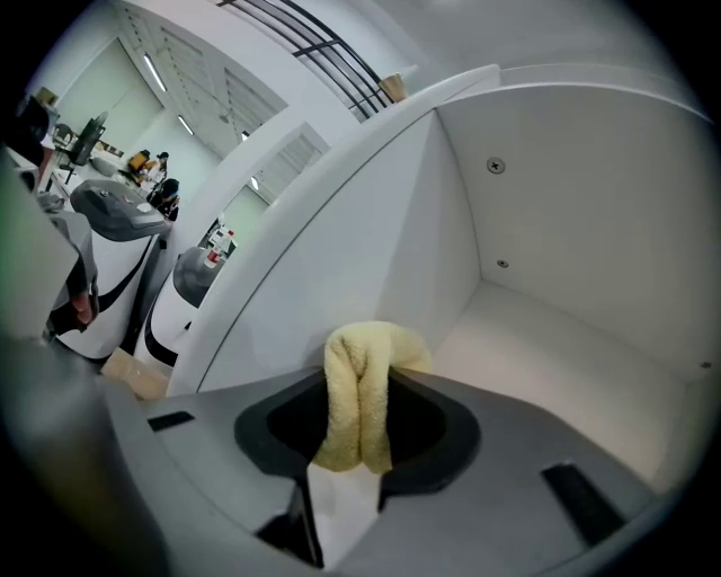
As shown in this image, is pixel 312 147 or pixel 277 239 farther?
pixel 312 147

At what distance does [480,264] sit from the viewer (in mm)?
209

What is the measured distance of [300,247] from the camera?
7.6 cm

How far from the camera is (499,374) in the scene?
16.2 centimetres

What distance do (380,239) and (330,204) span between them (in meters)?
0.037

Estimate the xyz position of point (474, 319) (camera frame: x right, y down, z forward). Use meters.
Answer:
(0.165, 0.052, 0.217)

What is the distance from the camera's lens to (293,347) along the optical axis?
0.091 m

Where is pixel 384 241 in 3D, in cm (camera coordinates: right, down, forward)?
(1.5, -2.6, 10.3)

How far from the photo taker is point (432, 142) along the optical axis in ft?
0.316

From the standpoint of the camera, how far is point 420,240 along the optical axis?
12.1 centimetres

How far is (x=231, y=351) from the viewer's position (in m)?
0.071

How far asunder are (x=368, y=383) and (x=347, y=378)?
0.011 metres

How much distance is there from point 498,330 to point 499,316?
0.070 ft

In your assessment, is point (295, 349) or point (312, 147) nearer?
point (295, 349)

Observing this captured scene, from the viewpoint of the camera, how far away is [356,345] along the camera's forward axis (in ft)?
0.274

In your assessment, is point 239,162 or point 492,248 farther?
point 239,162

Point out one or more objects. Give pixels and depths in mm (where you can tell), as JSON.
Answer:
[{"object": "folded yellow cloth", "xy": [363, 362], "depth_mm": 82}, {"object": "white shelf", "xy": [562, 362]}]

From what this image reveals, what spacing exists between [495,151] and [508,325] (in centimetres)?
20.8
